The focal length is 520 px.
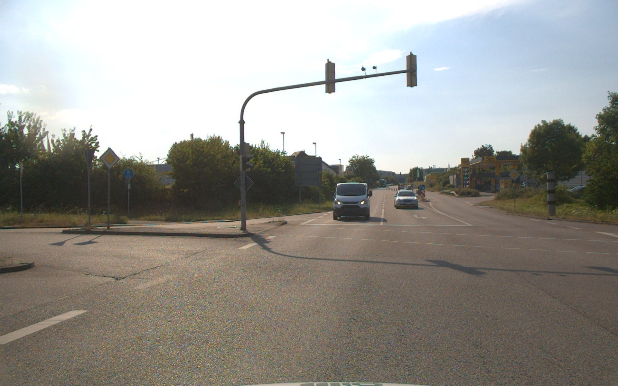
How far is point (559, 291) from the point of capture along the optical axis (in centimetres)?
804

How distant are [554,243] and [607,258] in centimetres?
353

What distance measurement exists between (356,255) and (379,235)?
5791 mm

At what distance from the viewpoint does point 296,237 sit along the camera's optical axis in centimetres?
1759

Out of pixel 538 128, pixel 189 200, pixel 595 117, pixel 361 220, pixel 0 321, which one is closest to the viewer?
pixel 0 321

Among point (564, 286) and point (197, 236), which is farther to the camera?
point (197, 236)

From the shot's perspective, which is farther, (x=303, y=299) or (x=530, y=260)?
(x=530, y=260)

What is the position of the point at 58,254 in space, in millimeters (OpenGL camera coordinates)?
(-6467, -1552, -13138)

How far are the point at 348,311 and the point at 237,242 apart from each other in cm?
962

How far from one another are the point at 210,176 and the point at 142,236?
20761 mm

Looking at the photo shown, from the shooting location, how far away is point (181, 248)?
1429 centimetres

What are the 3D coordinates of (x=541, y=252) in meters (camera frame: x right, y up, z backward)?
(5.68, -1.50, -12.96)

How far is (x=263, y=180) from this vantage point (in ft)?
147

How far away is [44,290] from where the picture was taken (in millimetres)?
8231

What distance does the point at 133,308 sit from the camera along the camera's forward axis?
6850 mm

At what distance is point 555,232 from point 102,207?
2838 cm

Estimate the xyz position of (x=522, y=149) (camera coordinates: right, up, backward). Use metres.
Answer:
(22.94, 4.29, -57.11)

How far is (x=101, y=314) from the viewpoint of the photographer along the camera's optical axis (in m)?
6.48

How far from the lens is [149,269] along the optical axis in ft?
34.5

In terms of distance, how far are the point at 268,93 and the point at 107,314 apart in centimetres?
1519

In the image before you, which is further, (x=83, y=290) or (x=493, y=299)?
(x=83, y=290)

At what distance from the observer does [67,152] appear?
118 feet

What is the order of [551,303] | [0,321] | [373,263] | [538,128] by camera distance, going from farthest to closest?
1. [538,128]
2. [373,263]
3. [551,303]
4. [0,321]
